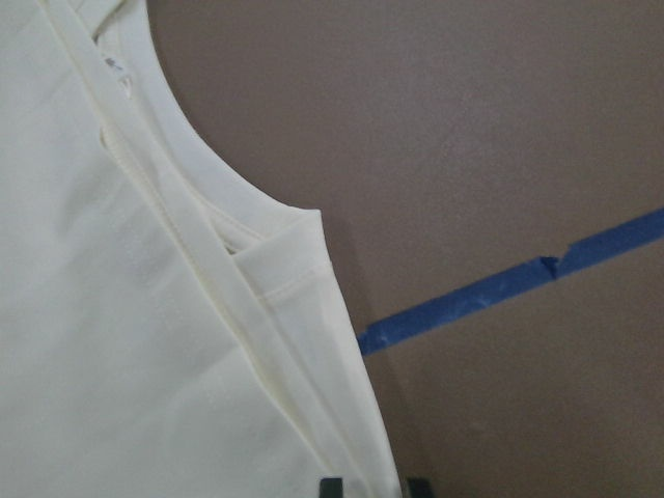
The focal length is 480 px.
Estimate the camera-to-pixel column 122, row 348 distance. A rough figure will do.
7 inches
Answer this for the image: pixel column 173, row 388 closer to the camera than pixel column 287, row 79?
yes
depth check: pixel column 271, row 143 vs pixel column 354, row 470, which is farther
pixel column 271, row 143
